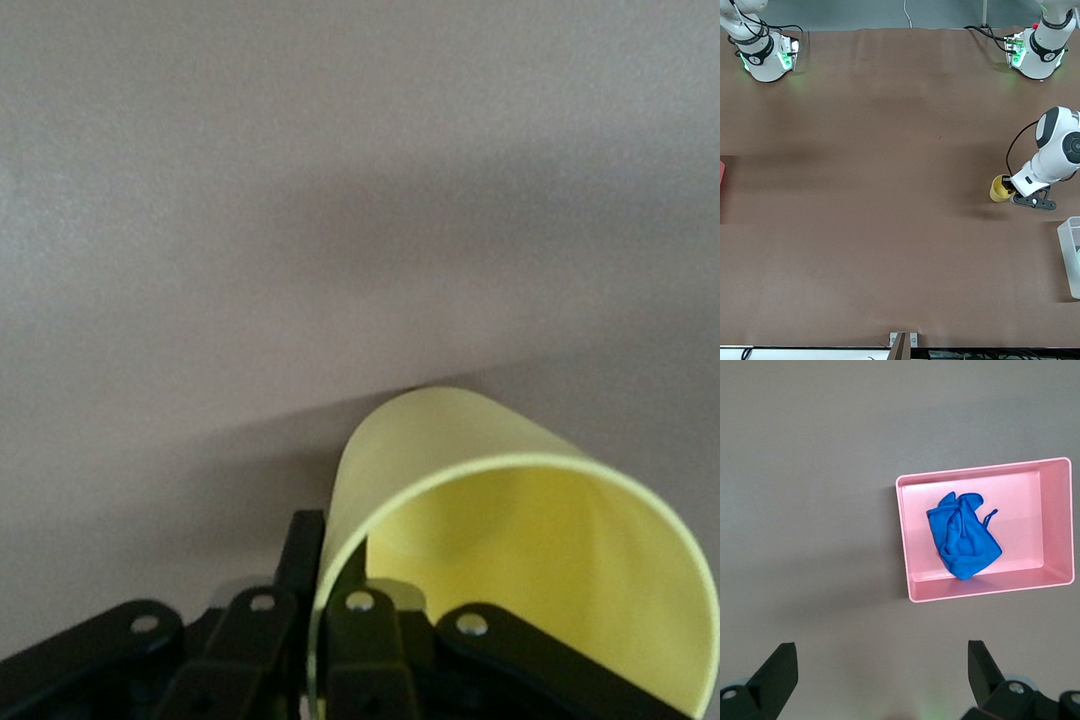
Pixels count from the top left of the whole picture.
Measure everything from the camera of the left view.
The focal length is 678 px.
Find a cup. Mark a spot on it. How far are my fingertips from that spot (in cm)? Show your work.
Where the fingertips would meet: at (327, 578), depth ≈ 16.4 cm
Cup: at (504, 543), depth ≈ 19.6 cm
Forward = object depth − fingertip depth = 19.6 − 16.4 = 3.2 cm
Right of the fingertips ≈ 4.9 cm
Down from the fingertips ≈ 0.2 cm
Distance = √(forward² + right² + down²) = √(3.2² + 4.9² + 0.2²) = 5.9 cm
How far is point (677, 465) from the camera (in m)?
0.209
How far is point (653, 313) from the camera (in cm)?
20.0
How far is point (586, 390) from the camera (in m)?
0.201
